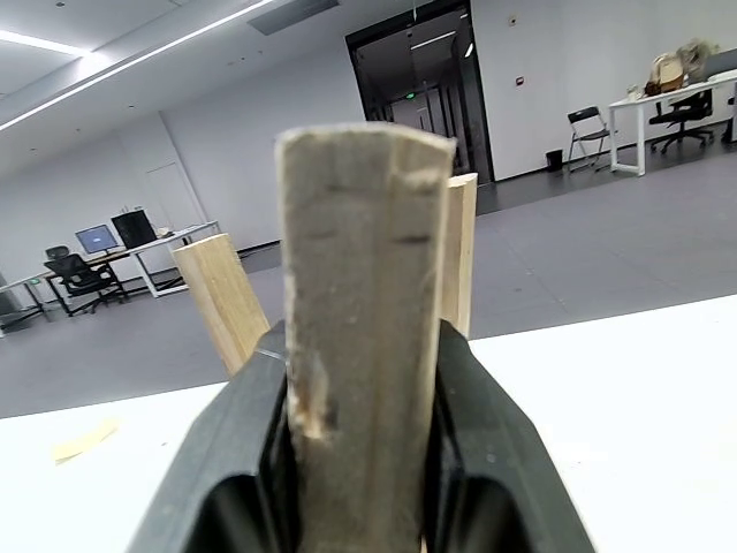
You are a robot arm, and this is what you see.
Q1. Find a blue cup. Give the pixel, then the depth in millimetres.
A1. I don't see any blue cup in this image.

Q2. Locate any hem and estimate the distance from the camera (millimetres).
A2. I can't see the hem here.

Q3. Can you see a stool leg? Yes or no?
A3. yes

